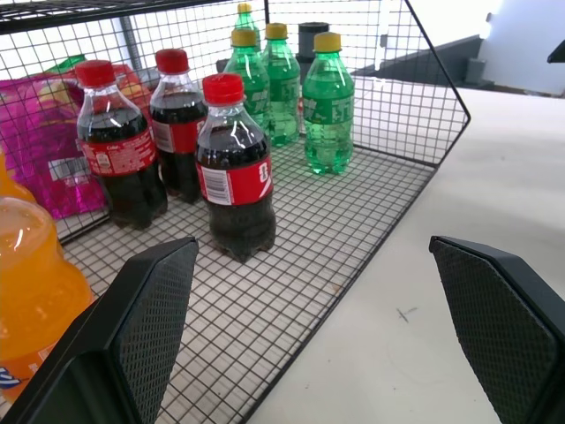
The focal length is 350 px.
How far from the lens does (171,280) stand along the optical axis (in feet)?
0.27

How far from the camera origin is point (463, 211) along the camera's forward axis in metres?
0.36

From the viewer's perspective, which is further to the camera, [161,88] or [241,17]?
[241,17]

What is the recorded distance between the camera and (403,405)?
0.21m

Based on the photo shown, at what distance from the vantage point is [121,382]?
0.197 ft

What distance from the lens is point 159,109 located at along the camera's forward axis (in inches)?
12.86

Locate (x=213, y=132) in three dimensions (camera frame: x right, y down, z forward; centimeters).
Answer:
(-5.1, -6.1, 25.6)

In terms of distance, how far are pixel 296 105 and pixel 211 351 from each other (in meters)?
0.35

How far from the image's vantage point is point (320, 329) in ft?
0.83

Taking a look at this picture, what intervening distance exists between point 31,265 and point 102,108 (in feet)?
0.56

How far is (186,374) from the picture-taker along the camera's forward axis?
230mm

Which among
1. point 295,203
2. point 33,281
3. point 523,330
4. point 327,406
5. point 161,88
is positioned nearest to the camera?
point 523,330

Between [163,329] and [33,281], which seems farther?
[33,281]

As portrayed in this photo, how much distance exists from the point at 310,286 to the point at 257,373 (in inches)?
3.34

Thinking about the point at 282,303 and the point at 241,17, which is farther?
the point at 241,17

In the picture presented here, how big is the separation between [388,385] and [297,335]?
69 mm

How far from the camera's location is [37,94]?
0.39 meters

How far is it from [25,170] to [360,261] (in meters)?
0.35

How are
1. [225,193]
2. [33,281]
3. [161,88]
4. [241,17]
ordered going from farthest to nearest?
1. [241,17]
2. [161,88]
3. [225,193]
4. [33,281]

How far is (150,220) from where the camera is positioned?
347 millimetres

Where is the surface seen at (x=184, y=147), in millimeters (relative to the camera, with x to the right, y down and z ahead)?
(-97, -66, 342)

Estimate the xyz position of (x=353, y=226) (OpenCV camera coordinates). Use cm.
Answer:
(7.2, 1.2, 35.2)

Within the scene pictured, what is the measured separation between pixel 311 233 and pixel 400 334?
5.19 inches
